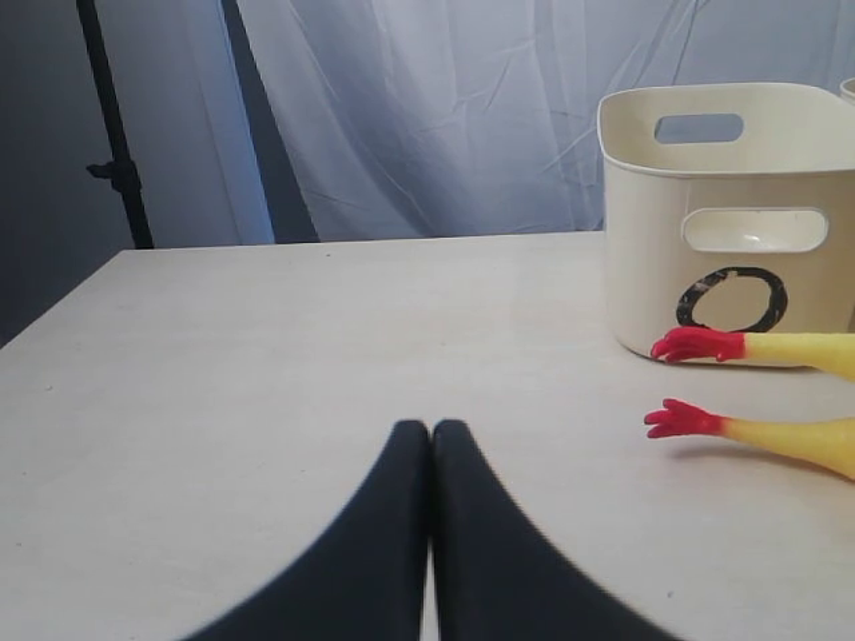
the rubber chicken fingertip range = 31.5 cm
